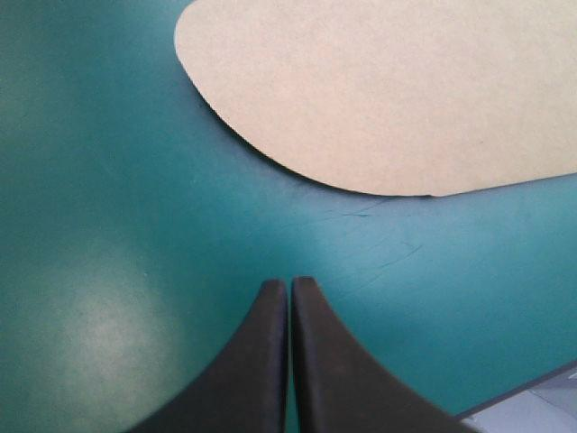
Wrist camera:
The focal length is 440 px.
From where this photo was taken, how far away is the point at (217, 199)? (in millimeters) 183
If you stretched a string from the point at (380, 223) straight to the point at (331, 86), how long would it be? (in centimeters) 6.1
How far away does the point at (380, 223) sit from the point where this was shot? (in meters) 0.183
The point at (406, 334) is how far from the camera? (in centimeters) 17.9
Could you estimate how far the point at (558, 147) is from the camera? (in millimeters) 185
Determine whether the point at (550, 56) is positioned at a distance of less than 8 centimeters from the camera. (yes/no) No.
